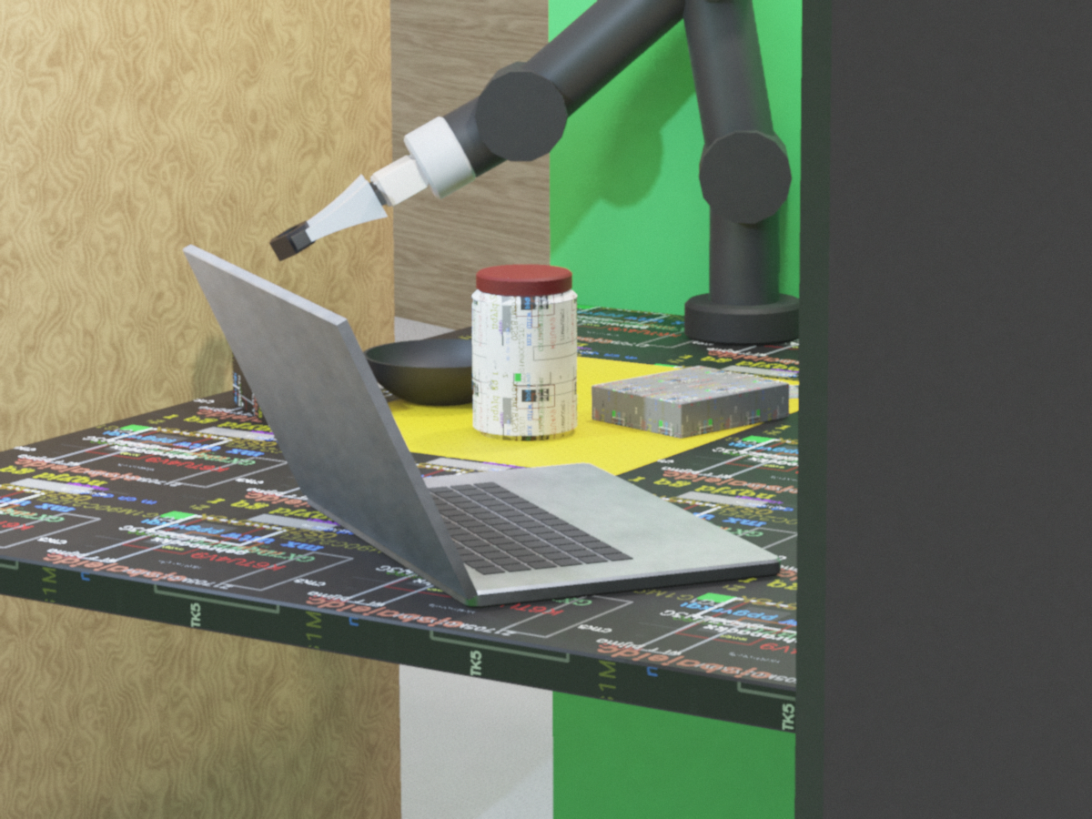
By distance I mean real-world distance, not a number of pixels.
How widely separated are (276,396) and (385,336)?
1.100 metres

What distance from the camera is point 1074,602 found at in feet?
7.973

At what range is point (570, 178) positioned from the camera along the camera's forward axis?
137.69 inches

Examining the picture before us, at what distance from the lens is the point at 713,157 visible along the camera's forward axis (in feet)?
10.687

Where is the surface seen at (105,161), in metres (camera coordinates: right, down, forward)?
(-0.406, -0.229, 3.245)

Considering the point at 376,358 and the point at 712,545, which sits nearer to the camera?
the point at 712,545

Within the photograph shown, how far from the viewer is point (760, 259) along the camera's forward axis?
3.292 m

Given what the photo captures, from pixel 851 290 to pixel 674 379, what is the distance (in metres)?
0.870

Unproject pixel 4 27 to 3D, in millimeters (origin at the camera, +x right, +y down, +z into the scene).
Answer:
(-479, -337, 3111)

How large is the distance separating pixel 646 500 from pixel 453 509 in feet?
0.474

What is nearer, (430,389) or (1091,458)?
(1091,458)

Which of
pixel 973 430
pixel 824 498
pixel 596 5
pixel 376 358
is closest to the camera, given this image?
pixel 824 498

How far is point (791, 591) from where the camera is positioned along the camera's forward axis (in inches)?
93.98

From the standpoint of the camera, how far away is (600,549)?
2.452 meters

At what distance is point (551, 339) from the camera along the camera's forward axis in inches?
112.32

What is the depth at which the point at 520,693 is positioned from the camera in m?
4.484

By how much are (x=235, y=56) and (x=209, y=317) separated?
252mm
